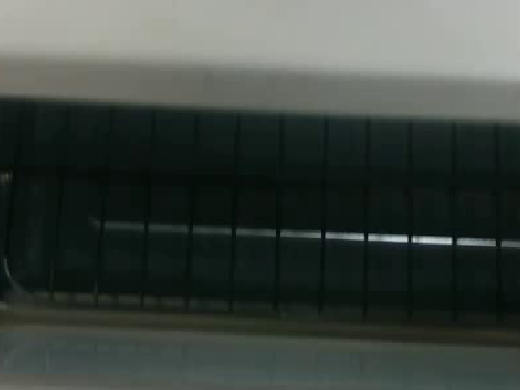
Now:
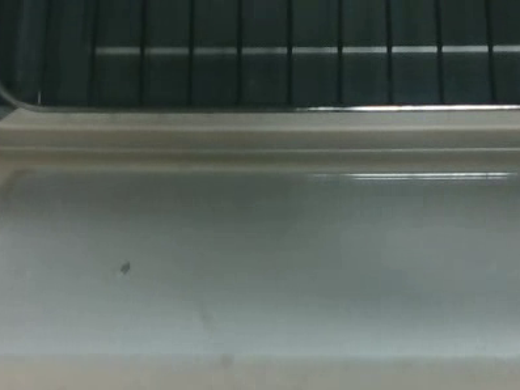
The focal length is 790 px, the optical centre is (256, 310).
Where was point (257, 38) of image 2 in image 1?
[246, 221]
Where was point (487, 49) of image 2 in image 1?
[451, 241]
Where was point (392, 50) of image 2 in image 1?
[368, 237]
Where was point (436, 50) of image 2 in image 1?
[407, 240]
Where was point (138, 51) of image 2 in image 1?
[137, 229]
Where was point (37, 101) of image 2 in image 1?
[46, 287]
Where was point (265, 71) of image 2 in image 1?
[252, 253]
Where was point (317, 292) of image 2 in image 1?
out of view
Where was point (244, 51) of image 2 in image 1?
[234, 233]
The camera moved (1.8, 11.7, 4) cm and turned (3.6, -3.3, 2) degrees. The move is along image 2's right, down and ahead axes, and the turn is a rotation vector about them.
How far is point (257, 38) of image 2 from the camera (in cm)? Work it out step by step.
Match in image 1: (246, 221)
Lens distortion: small
With the camera's turn undone = (246, 221) rotated by (-3.6, 3.3, -2) degrees = (289, 271)
Parallax in y = 271 - 38 = 233 px
Pixels from centre = 271 - 310 = -39 px
Depth = (focal length * move down - pixels from centre * move ahead) / parallax = (790 * 11.7 - (-39) * 4) / 233 = (9243 - (-156)) / 233 = 9399 / 233 = 40.3 cm
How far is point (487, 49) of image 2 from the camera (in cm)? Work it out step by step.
Match in image 1: (451, 241)
Lens distortion: small
With the camera's turn undone = (451, 241) rotated by (-3.6, 3.3, -2) degrees = (497, 282)
Parallax in y = 282 - 49 = 233 px
Pixels from centre = 282 - 310 = -28 px
Depth = (focal length * move down - pixels from centre * move ahead) / parallax = (790 * 11.7 - (-28) * 4) / 233 = (9243 - (-112)) / 233 = 9355 / 233 = 40.2 cm
